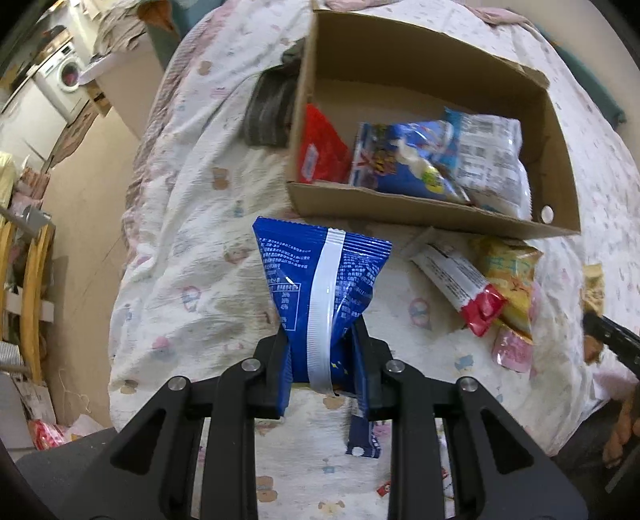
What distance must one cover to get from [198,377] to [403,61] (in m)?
0.370

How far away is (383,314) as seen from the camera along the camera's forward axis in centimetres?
19.5

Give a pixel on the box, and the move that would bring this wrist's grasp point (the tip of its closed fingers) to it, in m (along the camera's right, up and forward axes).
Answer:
(420,204), offset (0.062, 0.067, 0.013)

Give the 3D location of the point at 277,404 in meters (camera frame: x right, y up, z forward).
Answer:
(-0.013, -0.044, 0.064)

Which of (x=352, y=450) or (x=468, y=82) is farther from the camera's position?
(x=468, y=82)

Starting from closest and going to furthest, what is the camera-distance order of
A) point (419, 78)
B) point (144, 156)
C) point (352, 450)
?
point (352, 450) < point (419, 78) < point (144, 156)

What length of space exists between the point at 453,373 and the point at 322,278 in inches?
6.55

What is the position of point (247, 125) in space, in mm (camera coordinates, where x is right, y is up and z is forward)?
(-82, 145, 237)

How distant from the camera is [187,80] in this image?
23.9 cm

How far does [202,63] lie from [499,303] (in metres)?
0.452

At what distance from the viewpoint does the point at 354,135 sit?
0.780 ft

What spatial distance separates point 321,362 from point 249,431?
1.69 inches

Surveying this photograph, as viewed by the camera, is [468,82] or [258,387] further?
[468,82]

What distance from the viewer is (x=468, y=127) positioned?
18.2cm

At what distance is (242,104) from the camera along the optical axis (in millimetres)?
269

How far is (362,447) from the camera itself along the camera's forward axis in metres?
0.151

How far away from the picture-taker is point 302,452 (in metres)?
0.152

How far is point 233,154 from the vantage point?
0.250 metres
